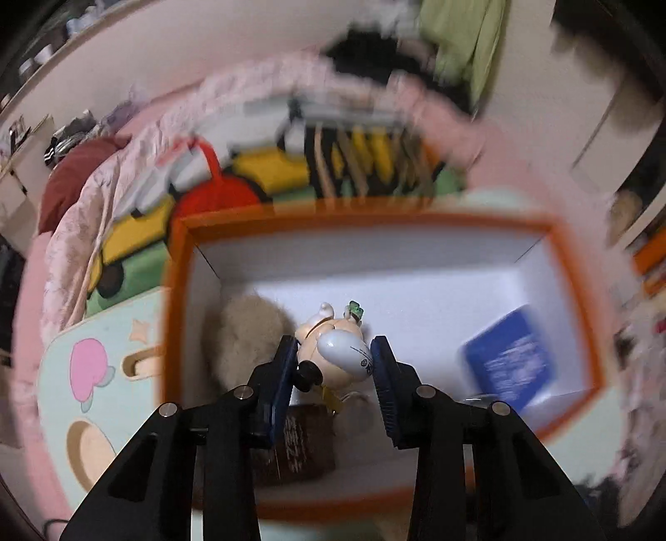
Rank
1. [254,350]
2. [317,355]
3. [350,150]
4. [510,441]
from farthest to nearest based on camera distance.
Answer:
[350,150] > [254,350] > [317,355] > [510,441]

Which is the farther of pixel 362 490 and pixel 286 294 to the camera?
pixel 286 294

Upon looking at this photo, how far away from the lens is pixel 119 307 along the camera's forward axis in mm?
154

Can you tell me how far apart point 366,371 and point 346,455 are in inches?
2.70

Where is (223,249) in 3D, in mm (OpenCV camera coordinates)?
(-63, -19, 137)

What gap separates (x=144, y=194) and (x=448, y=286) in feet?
0.894

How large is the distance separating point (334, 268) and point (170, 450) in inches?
5.59

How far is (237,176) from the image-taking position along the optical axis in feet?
0.573

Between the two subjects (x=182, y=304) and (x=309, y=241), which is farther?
(x=309, y=241)

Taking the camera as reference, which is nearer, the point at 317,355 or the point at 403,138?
the point at 317,355

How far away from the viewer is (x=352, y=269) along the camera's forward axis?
6.82 inches

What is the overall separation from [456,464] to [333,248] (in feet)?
0.421

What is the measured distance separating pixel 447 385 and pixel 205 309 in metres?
0.159

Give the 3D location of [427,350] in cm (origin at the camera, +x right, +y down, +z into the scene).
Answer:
(6.4, 4.5, 16.1)

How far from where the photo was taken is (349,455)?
0.124 m

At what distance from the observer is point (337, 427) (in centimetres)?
13.2

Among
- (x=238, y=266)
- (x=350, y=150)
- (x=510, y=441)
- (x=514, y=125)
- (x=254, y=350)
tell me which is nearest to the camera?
(x=510, y=441)

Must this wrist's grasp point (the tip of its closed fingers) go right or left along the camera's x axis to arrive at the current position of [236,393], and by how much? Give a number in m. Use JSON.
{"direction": "left", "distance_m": 0.030}

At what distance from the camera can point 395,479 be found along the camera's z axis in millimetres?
117

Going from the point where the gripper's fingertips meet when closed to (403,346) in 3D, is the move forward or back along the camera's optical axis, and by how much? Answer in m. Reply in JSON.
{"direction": "forward", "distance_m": 0.031}

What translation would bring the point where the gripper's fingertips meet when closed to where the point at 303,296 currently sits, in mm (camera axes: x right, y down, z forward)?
(-19, -26, 40)

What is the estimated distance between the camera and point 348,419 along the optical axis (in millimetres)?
135

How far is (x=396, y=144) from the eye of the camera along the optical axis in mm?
212

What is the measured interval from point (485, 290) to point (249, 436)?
19.8cm

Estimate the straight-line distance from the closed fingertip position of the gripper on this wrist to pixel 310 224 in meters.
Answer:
0.067

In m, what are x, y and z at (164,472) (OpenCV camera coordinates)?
(-0.041, 0.047, 0.039)

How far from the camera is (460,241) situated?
6.27 inches
